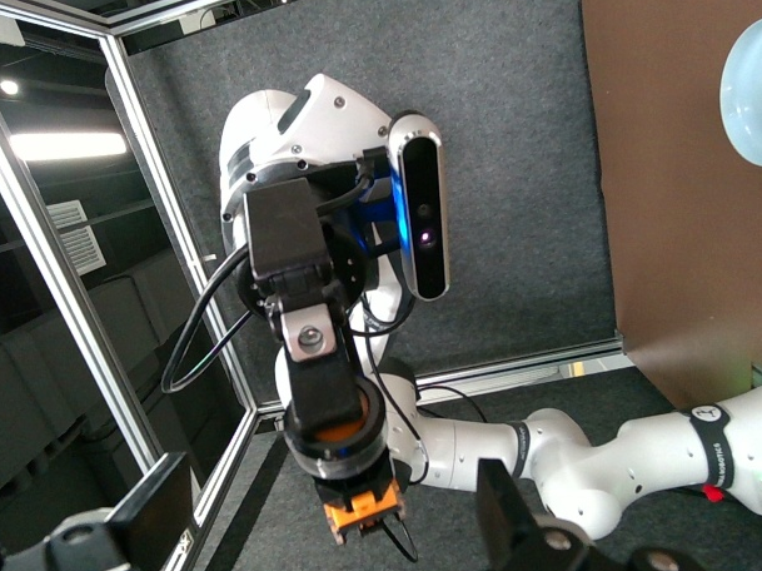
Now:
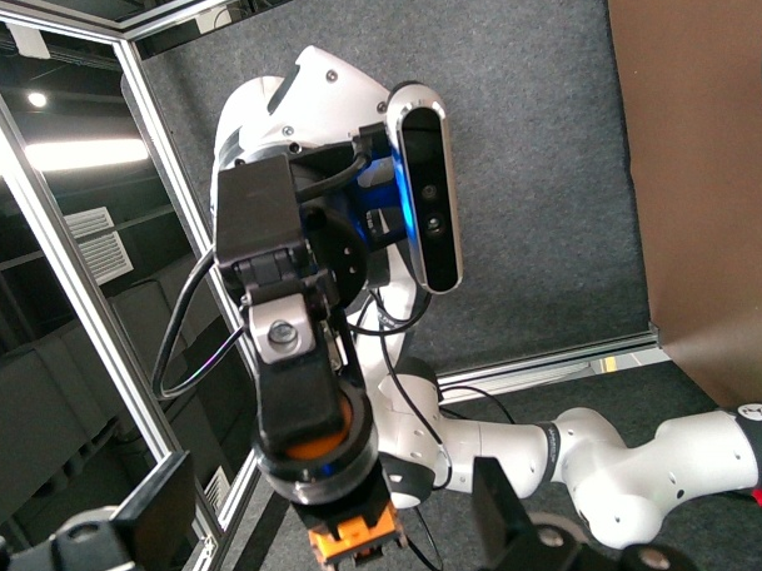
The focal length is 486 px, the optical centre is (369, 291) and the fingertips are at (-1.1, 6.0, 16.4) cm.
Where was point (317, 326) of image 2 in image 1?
[337, 330]
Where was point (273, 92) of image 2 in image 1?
[281, 110]
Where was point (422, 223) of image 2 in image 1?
[415, 237]
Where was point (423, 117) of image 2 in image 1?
[422, 145]
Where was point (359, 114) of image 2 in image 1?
[362, 137]
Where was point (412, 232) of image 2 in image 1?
[406, 244]
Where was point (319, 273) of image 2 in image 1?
[333, 283]
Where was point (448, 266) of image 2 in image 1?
[437, 275]
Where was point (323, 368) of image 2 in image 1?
[344, 367]
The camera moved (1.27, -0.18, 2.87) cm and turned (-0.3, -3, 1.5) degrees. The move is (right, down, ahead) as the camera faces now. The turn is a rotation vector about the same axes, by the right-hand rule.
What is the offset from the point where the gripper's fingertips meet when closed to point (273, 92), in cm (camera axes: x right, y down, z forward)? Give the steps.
Same point in image 1: (281, 110)
Lens distortion: small
With the camera's turn undone = (281, 110) rotated by (0.3, 3, -1.5) degrees = (302, 111)
Shift in x = 302 - 273 = 29 px
Pixels from centre = 302 - 369 = -67 px
Depth = (focal length × move right - pixels from centre × move ahead) / shift = (486 × 1.27 - (-67) × 2.87) / 29 = (617.22 - (-192.29)) / 29 = 809.51 / 29 = 27.9 cm
Right of the camera = (x - centre x) × depth / focal length = (273 - 369) × 27.9 / 486 = -5.5 cm
Down from the camera = (y - centre y) × depth / focal length = (92 - 291) × 27.9 / 486 = -11.4 cm
From the fingertips = (right, down, depth) - fingertips = (-5.5, -11.4, 27.9) - (-1.1, 6.0, 16.4) = (-4.4, -17.4, 11.5) cm
Is that point where the fingertips would close? no
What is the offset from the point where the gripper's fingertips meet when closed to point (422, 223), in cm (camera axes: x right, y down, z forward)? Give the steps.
Same point in image 1: (415, 237)
Lens distortion: small
With the camera's turn undone = (415, 237) rotated by (0.3, 3, -1.5) degrees = (439, 233)
Shift in x = 439 - 422 = 17 px
Pixels from centre = 439 - 369 = 70 px
Depth = (focal length × move right - pixels from centre × move ahead) / shift = (486 × 1.27 - 70 × 2.87) / 17 = (617.22 - 200.9) / 17 = 416.32 / 17 = 24.5 cm
Right of the camera = (x - centre x) × depth / focal length = (422 - 369) × 24.5 / 486 = 2.7 cm
Down from the camera = (y - centre y) × depth / focal length = (223 - 291) × 24.5 / 486 = -3.4 cm
From the fingertips = (right, down, depth) - fingertips = (2.7, -3.4, 24.5) - (-1.1, 6.0, 16.4) = (3.8, -9.4, 8.1) cm
Is that point where the fingertips would close? no
